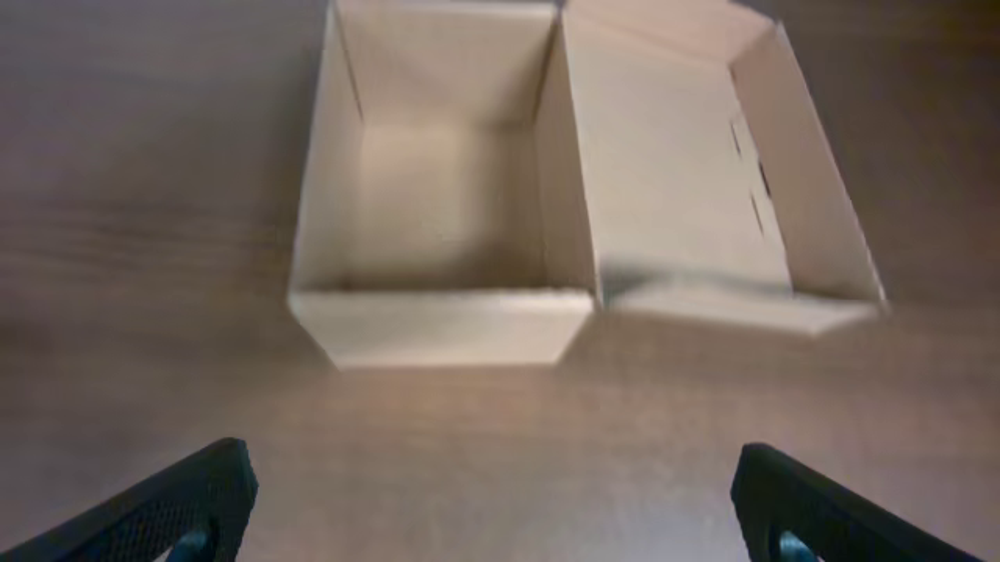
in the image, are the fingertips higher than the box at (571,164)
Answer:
no
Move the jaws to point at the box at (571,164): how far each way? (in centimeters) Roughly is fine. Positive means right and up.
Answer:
(4, 1)
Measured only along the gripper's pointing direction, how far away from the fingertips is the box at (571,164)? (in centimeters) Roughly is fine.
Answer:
21
